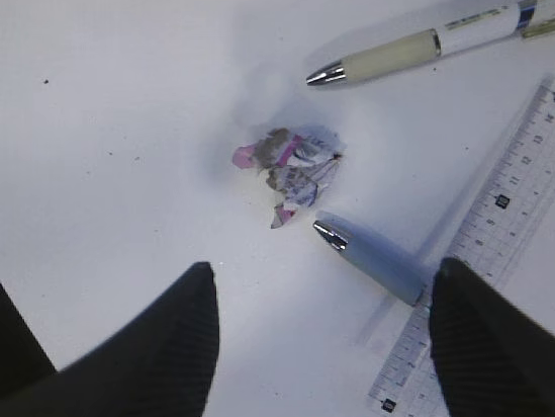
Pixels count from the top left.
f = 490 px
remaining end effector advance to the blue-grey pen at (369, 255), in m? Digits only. 0.079
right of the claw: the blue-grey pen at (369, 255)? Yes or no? Yes
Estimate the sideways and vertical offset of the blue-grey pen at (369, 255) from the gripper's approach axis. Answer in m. right: 0.022, down: 0.049
